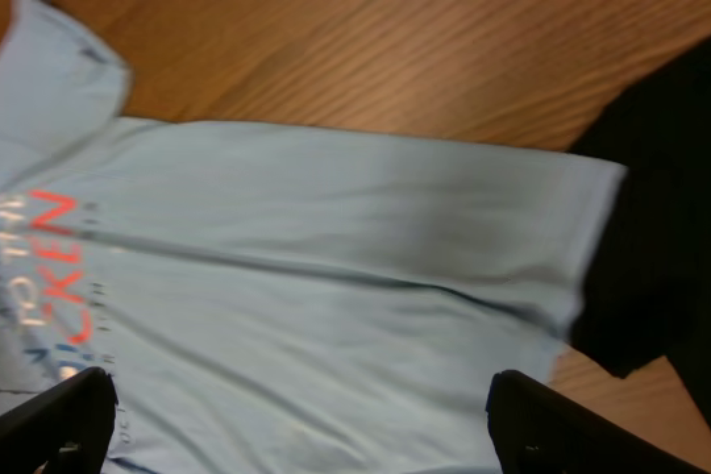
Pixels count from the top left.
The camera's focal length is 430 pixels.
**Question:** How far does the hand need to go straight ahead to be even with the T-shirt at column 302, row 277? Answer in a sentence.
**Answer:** Depth-wise, along the approach, the T-shirt at column 302, row 277 lies in front of the fingers by 0.262 meters.

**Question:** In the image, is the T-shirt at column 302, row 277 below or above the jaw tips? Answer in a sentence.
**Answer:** The T-shirt at column 302, row 277 appears above the jaw tips in the image.

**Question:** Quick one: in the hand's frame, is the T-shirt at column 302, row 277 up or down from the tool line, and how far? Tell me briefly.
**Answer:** It's 0.123 meters down.

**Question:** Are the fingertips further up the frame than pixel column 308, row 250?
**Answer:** No.

